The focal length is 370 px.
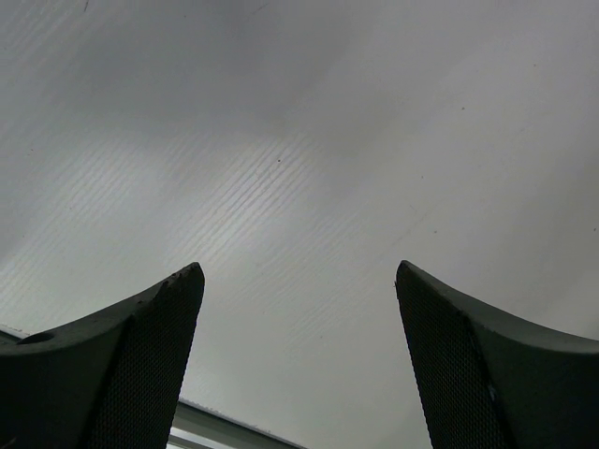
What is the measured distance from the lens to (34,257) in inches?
8.06

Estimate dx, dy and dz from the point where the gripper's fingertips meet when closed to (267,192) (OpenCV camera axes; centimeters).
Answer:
(-1.9, -3.7, 7.7)

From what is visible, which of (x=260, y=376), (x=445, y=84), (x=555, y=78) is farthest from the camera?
(x=260, y=376)

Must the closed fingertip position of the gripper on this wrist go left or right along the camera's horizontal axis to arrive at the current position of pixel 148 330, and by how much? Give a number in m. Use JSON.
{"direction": "left", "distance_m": 0.038}

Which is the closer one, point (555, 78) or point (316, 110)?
point (316, 110)

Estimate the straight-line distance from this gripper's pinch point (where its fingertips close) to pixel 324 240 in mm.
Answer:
108

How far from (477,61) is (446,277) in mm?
170

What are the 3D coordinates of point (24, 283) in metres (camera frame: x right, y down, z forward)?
(-0.162, 0.036, 0.210)

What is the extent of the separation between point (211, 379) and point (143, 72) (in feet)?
0.742

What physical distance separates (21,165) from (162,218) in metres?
0.073

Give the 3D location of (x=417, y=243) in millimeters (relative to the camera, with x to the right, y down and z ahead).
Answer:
(90, 16, 282)

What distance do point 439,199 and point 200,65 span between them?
0.186 m

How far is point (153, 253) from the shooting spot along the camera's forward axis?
22.4 centimetres

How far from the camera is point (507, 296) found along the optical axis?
34.7 cm

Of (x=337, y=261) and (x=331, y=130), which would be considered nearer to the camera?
(x=331, y=130)

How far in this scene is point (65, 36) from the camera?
164 mm

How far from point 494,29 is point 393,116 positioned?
0.263 feet

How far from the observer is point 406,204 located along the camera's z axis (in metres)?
0.262

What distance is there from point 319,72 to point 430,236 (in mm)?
152

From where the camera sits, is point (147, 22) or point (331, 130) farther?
point (331, 130)

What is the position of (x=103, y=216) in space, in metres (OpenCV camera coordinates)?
(-0.112, -0.004, 0.205)

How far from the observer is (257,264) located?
9.80 inches

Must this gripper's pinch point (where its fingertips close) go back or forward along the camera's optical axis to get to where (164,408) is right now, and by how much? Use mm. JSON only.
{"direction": "back", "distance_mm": 43}

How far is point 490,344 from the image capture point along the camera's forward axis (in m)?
0.074

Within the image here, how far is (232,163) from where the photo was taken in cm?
21.2

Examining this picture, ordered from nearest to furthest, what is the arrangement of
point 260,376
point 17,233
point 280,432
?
point 17,233 → point 260,376 → point 280,432

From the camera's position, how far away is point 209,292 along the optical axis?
0.815ft
